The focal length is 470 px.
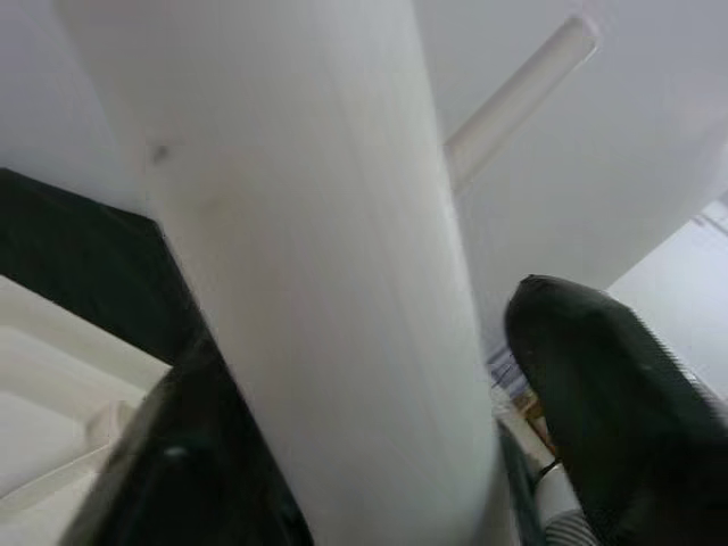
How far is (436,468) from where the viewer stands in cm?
6.1

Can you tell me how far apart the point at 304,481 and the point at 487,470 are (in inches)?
1.05

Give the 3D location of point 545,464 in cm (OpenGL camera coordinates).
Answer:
(3.2, -3.5, -8.3)

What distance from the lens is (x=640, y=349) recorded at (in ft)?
0.207

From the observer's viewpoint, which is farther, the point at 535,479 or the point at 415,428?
the point at 535,479

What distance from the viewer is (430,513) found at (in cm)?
6.3

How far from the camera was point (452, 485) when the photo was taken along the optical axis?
63 millimetres

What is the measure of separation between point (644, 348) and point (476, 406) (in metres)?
0.024

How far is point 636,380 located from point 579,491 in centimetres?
2.1

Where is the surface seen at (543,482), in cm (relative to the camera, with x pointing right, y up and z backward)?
(3.0, -3.7, -8.1)

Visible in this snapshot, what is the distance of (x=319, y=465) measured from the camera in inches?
2.43

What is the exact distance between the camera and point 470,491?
65mm

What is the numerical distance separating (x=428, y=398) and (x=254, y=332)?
0.077ft

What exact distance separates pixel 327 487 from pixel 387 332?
25 millimetres

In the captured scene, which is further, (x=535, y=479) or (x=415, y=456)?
(x=535, y=479)

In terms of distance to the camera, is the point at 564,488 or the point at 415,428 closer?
the point at 415,428

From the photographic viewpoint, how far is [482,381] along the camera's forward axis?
0.221 feet

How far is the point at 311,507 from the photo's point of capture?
0.216ft

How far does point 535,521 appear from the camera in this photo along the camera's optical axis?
7.3cm

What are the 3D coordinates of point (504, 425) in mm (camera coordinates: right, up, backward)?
(26, -30, -90)
